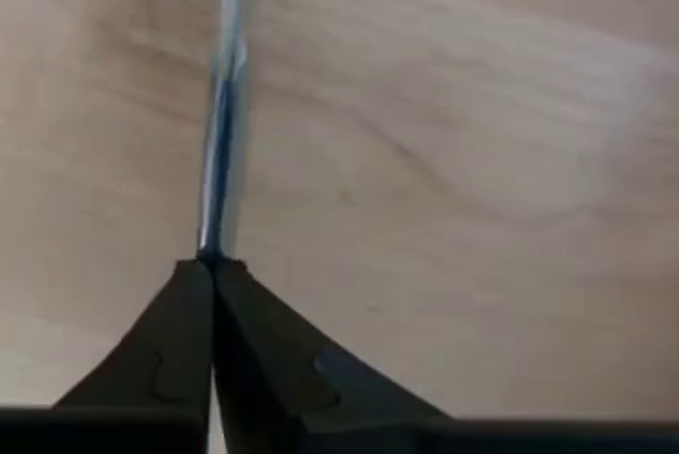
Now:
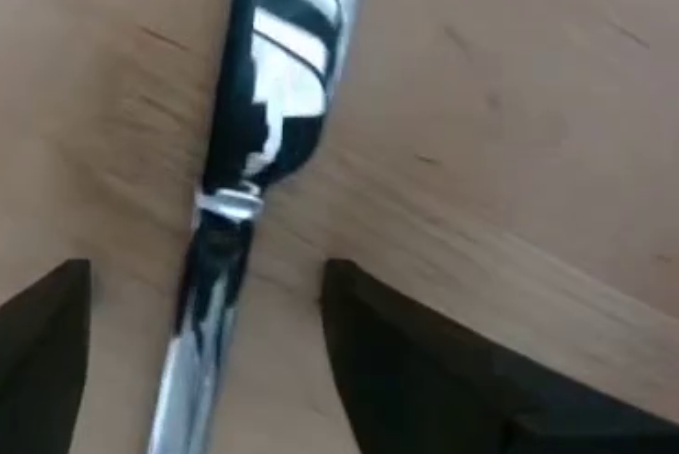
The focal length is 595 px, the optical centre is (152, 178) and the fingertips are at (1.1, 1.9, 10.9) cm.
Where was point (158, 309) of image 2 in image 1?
[193, 135]
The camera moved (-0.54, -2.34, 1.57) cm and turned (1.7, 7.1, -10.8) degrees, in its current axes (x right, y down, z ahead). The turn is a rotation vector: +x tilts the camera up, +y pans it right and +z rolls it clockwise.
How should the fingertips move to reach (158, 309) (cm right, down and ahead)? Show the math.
Same point in image 1: (193, 135)
Lens distortion: small
Corrected for the turn = (193, 135) rotated by (-1.7, -7.1, 10.8) degrees = (125, 154)
Shift in y = 154 - 309 = -155 px
Pixels from centre = 154 - 178 = -24 px
Depth = (focal length · move down - pixels from centre · move ahead) / shift = (595 · (-2.34) - (-24) · 1.57) / (-155) = (-1392.3 - (-37.68)) / (-155) = -1354.62 / (-155) = 8.7 cm
Right of the camera = (x - centre x) · depth / focal length = (158 - 152) · 8.7 / 595 = 0.1 cm
Down from the camera = (y - centre y) · depth / focal length = (309 - 178) · 8.7 / 595 = 1.9 cm
Offset = (right, down, depth) - fingertips = (0.1, 1.9, 8.7) - (1.1, 1.9, 10.9) = (-1.0, 0.0, -2.2) cm
Would closing now pinch that exact spot? yes
